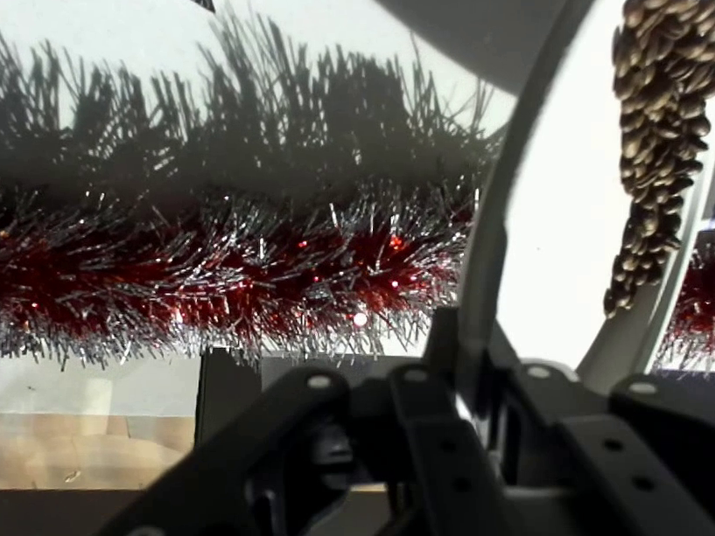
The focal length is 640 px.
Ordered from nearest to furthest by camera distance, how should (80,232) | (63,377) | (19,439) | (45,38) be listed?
(45,38), (80,232), (63,377), (19,439)

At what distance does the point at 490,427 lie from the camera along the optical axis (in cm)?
10.2

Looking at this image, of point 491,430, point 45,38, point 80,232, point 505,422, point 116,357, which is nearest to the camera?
point 491,430

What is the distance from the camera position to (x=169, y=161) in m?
0.303

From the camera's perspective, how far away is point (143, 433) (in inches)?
46.91

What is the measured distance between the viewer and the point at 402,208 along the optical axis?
30.2 centimetres

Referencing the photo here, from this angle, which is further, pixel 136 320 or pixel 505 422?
pixel 136 320

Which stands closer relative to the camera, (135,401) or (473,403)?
(473,403)

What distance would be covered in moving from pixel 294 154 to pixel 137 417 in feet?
3.209

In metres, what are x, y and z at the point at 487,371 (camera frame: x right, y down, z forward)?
(0.028, 0.023, 0.140)

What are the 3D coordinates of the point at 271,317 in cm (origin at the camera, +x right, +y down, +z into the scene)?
(-4.4, 2.5, 32.4)

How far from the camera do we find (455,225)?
31.0cm

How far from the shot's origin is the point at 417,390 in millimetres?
122

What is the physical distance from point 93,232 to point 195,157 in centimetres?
5.9

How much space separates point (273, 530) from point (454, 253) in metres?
0.221

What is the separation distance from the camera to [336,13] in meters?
0.270

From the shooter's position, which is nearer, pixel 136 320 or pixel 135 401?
pixel 136 320

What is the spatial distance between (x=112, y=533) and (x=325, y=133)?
0.792 feet

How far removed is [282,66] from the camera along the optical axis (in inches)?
11.09

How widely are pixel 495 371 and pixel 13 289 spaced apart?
24.5cm

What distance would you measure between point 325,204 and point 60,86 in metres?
0.131

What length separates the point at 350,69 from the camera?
0.286m

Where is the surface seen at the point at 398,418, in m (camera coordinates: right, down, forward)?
(0.007, 0.026, 0.111)
